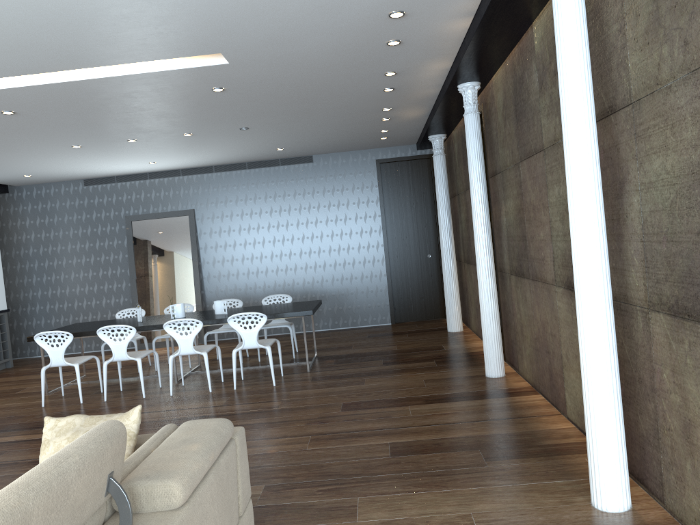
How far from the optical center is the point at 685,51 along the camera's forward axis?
7.92ft

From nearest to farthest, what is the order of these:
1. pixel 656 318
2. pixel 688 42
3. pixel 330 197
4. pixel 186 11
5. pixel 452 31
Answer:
pixel 688 42 < pixel 656 318 < pixel 186 11 < pixel 452 31 < pixel 330 197

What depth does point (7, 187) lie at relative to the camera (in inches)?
413

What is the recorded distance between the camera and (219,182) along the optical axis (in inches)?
408

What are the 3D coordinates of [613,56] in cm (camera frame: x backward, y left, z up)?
(-309, -134, 105)

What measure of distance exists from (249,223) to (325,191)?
142 centimetres

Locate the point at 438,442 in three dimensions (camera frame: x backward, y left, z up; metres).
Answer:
(-4.29, -0.63, -1.27)

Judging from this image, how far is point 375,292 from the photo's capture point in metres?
10.3

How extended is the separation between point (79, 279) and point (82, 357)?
13.0ft

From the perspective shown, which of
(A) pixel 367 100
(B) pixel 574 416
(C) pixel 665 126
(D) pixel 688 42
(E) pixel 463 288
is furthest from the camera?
(E) pixel 463 288

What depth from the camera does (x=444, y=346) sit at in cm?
784

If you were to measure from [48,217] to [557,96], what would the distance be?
364 inches

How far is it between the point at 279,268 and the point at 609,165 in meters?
7.59

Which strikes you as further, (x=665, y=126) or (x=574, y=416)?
(x=574, y=416)

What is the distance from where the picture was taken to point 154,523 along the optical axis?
2054mm

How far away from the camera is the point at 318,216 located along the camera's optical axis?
1032 cm

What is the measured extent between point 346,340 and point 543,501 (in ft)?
19.8

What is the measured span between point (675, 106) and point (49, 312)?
34.5ft

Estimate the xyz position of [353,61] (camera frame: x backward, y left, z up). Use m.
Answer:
(-5.15, -0.03, 1.71)

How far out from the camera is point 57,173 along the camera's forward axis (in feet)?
31.5

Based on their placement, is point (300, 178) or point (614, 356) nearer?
point (614, 356)

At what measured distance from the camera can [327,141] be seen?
9.03 metres

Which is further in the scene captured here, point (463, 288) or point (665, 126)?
point (463, 288)
